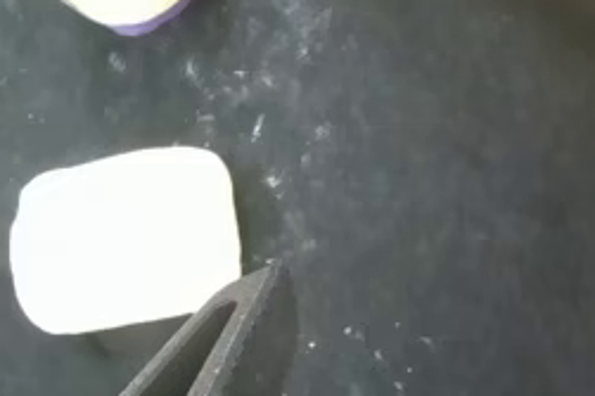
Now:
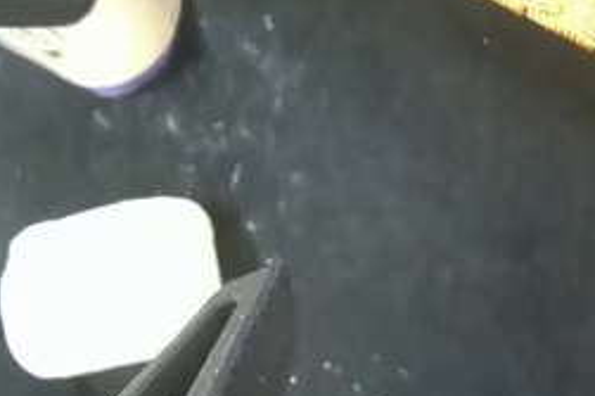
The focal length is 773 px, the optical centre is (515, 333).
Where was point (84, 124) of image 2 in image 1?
[99, 67]
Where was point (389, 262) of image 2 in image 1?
[417, 223]
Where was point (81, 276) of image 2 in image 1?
[94, 228]
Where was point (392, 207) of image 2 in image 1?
[421, 165]
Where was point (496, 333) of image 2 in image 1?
[527, 302]
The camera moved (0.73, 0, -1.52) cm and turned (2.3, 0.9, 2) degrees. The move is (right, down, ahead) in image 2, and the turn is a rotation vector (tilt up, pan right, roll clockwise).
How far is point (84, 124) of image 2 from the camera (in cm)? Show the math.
Match in image 1: (99, 67)
Lens distortion: small
Without the rotation = (99, 67) rotated by (-2.3, -0.9, -2) degrees = (80, 114)
Shift in y = 114 − 124 = -10 px
Pixels from centre = 114 − 333 = -219 px
Depth = (focal length × move down − pixels from centre × move ahead) ÷ shift = (773 × 0 − (-219) × (-1.52)) ÷ (-10) = (0 − 332.88) ÷ (-10) = -332.88 ÷ (-10) = 33.3 cm
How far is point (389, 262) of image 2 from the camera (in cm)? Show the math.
Match in image 1: (417, 223)
Lens distortion: small
Without the rotation = (417, 223) rotated by (-2.3, -0.9, -2) degrees = (402, 258)
Shift in x = 402 − 389 = 13 px
Pixels from centre = 402 − 515 = -113 px
Depth = (focal length × move right − pixels from centre × move ahead) ÷ shift = (773 × 0.73 − (-113) × (-1.52)) ÷ 13 = (564.29 − 171.76) ÷ 13 = 392.53 ÷ 13 = 30.2 cm
